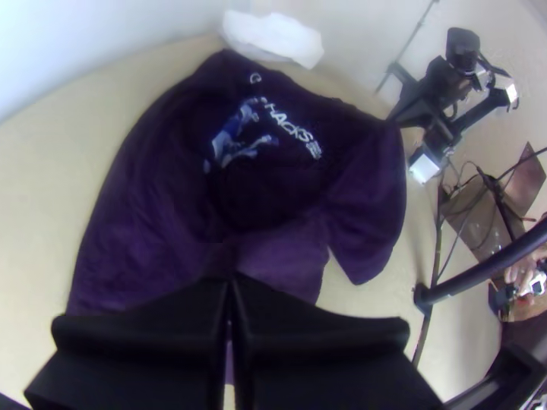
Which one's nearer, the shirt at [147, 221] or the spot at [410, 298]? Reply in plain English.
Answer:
The shirt at [147, 221] is closer to the camera.
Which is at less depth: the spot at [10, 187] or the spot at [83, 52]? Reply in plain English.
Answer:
It's the spot at [10, 187].
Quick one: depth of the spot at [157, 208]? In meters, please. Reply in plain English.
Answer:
Approximately 0.284 m.
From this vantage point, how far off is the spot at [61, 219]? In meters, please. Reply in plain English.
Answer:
Close to 0.232 m.
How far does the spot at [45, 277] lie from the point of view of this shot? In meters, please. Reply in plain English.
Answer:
The camera is 0.191 m from the spot at [45, 277].
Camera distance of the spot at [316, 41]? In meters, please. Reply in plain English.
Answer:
Its depth is about 0.659 m.
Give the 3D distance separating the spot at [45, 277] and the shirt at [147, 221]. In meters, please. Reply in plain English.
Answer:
They're about 0.139 m apart.
